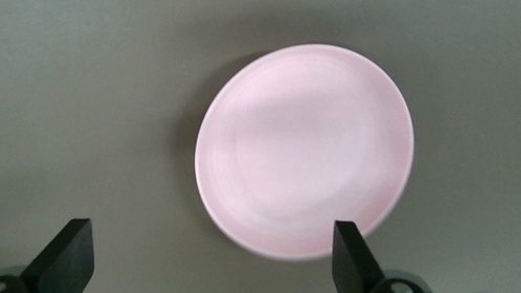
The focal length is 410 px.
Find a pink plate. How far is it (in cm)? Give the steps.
Location: (305, 141)
Edges: (204, 202), (404, 99)
Apparent size = √((404 - 204)² + (202 - 99)²) = 225 px
Actual size ≈ 20.3 cm
Depth = focal length × actual size / apparent size = 410 × 20.3 / 225 = 37.0 cm
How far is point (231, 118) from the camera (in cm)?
36.8
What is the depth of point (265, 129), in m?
0.38
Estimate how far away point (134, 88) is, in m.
0.35
